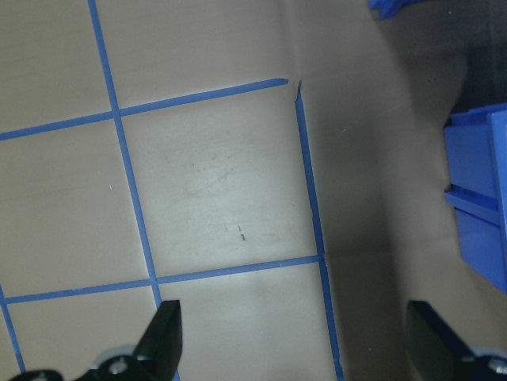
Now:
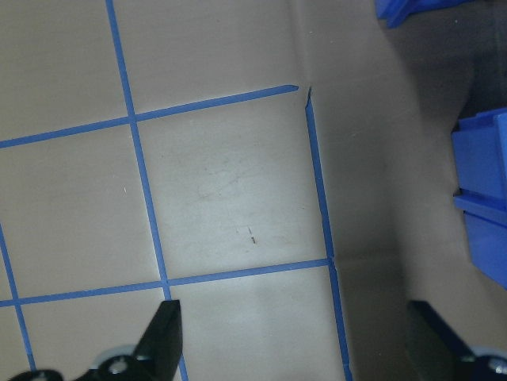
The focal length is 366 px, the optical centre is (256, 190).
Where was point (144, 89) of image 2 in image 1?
[128, 82]
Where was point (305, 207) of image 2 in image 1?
[295, 204]
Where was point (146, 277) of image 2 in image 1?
[134, 275]
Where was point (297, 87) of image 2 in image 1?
[286, 81]
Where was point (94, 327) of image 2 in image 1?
[83, 326]
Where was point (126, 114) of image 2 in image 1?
[109, 109]
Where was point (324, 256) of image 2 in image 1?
[314, 253]
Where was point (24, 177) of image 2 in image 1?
[5, 174]
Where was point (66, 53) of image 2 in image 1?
[46, 45]
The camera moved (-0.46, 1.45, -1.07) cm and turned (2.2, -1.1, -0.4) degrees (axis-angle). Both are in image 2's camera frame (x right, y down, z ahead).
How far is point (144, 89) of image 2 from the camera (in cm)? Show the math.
Same point in image 1: (128, 82)
Lens distortion: small
With the camera's turn undone = (128, 82) rotated by (-2.2, 1.1, 0.4) degrees = (138, 97)
Parallax in y = 97 - 89 = 8 px, too small to triangulate
Depth ~ 49.8 cm
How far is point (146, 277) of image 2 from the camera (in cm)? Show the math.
Same point in image 1: (134, 275)
Lens distortion: small
With the camera's turn undone = (134, 275) rotated by (-2.2, 1.1, 0.4) degrees = (140, 289)
Parallax in y = 289 - 277 = 12 px
Pixels from centre = 289 - 190 = 99 px
Depth = (focal length * move down - pixels from centre * move ahead) / parallax = (366 * 1.45 - 99 * (-1.07)) / 12 = (530.7 - (-105.93)) / 12 = 636.63 / 12 = 53.1 cm
